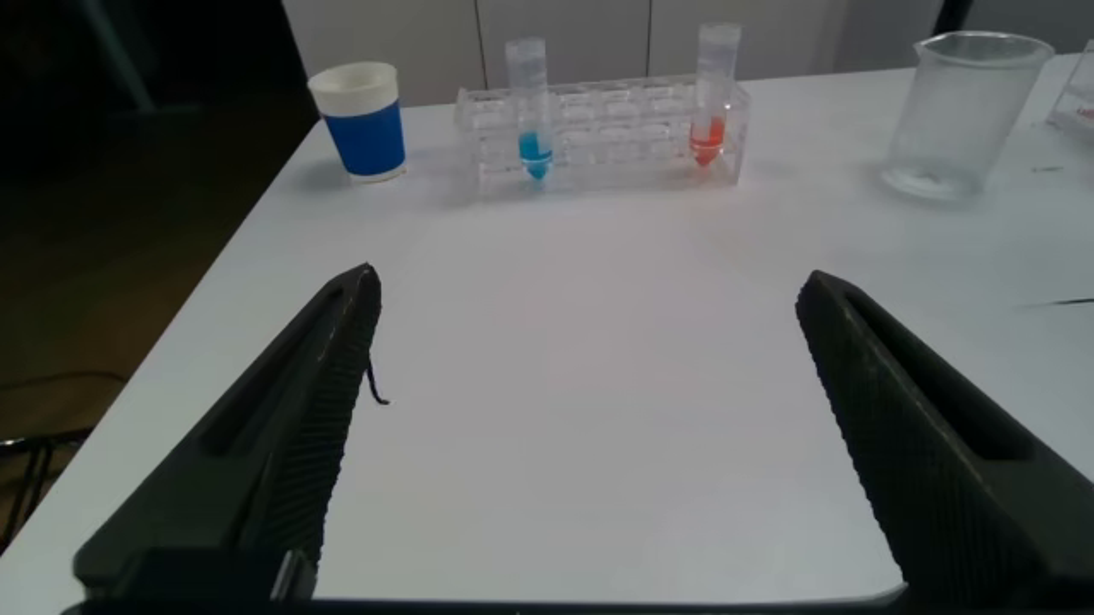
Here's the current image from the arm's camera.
Input: If you cut out the blue-and-white paper cup and the test tube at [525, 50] and pasted them in a row reversing their left-to-right order, which would be leftmost, the blue-and-white paper cup or the test tube? Answer in JSON.
Output: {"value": "the test tube"}
Input: If the camera image is displayed rotated a half-turn, which side, right or left, would the test tube be on relative to the blue-and-white paper cup? Answer in JSON.
Output: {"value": "left"}
